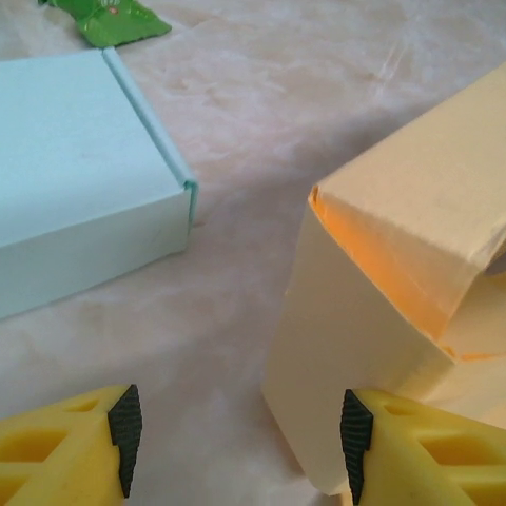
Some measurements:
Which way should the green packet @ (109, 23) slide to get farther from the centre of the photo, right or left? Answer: Left.
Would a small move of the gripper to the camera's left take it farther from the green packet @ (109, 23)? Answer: No.
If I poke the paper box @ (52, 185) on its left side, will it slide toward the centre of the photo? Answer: Yes.
